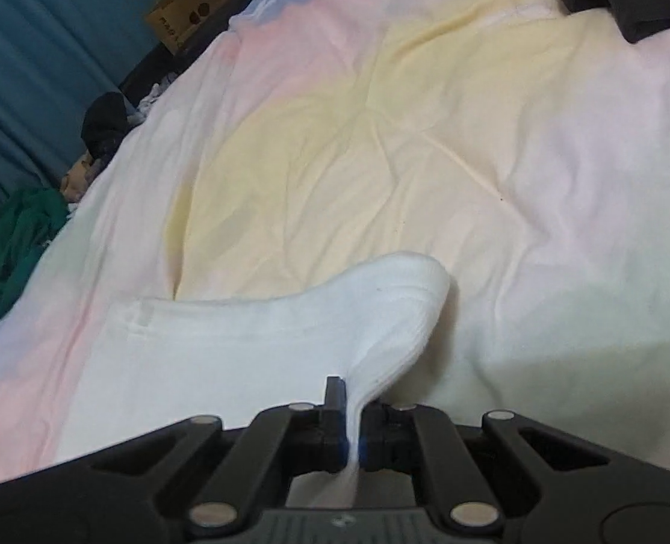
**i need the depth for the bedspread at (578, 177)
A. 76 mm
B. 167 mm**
B.

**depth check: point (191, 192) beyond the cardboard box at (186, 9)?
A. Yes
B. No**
B.

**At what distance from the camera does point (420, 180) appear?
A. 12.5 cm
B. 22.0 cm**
B.

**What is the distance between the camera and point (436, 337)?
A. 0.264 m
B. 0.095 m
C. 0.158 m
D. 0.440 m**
C.

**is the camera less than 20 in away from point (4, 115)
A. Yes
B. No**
B.

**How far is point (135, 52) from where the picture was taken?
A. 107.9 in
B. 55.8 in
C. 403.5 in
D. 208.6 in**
B.

